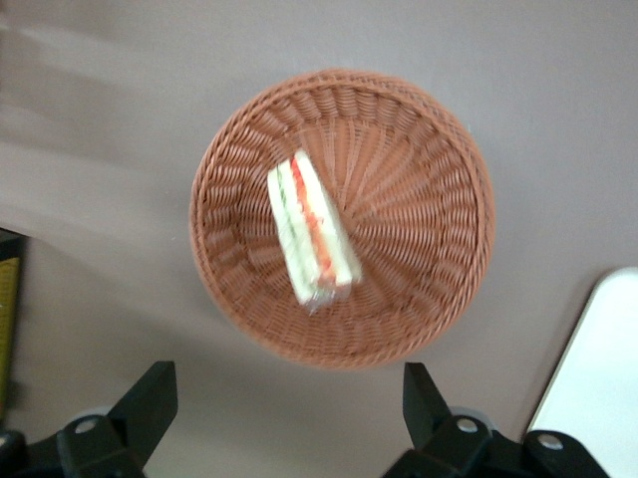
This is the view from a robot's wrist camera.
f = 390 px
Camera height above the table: 41.9 cm
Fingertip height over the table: 27.3 cm
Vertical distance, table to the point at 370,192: 1.7 cm
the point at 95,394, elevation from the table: 0.0 cm
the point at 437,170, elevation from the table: 2.0 cm
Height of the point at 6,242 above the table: 2.7 cm
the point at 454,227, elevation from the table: 2.6 cm
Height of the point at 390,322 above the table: 2.8 cm
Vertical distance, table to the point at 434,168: 1.9 cm
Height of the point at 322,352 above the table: 4.7 cm
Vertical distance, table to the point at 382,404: 0.0 cm
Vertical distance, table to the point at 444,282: 3.5 cm
